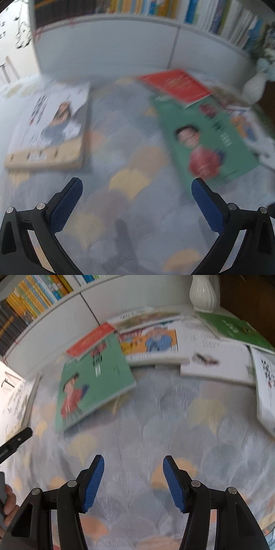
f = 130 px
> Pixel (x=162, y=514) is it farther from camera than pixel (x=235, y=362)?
no
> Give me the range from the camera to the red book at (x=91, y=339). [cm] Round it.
~32 centimetres
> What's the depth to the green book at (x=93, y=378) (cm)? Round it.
~21 centimetres
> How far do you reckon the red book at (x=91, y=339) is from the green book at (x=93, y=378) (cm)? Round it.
~20 centimetres
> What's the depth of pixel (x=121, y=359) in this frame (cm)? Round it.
~20 centimetres
